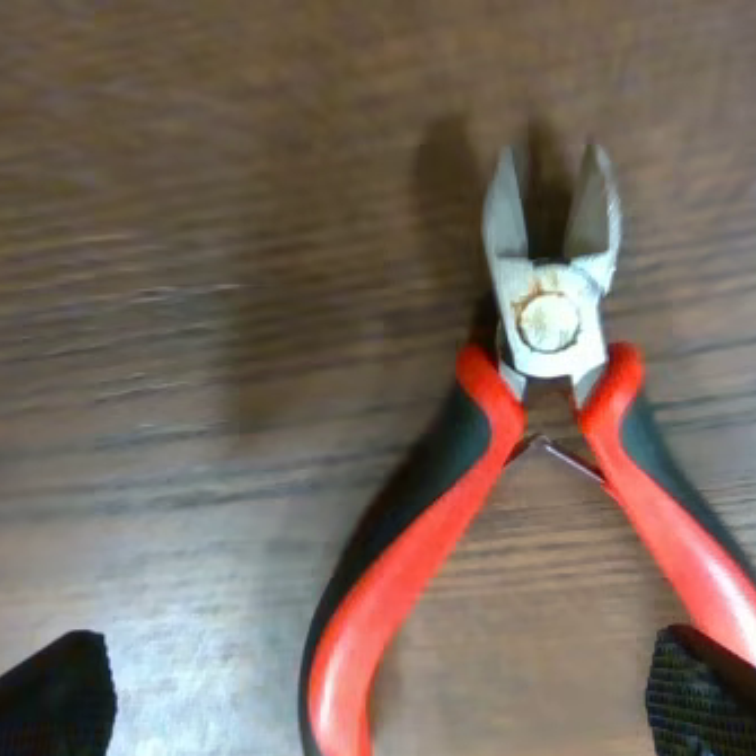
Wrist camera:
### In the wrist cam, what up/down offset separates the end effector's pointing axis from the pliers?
0.037 metres up in the wrist view.

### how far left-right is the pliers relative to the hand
Best guess: 0.023 metres right.

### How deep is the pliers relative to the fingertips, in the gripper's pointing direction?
About 0.019 metres.

